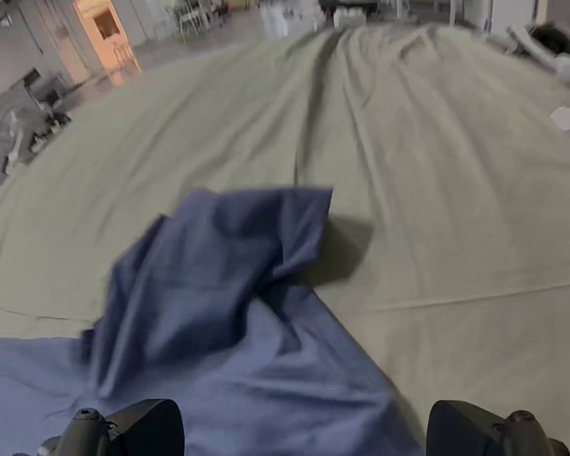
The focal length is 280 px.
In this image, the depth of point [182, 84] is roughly 47.1 cm.
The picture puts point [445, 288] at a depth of 13.3 cm.
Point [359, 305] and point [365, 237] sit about 4.5 cm from each other.
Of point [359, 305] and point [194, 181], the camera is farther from point [194, 181].
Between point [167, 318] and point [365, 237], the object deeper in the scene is point [365, 237].
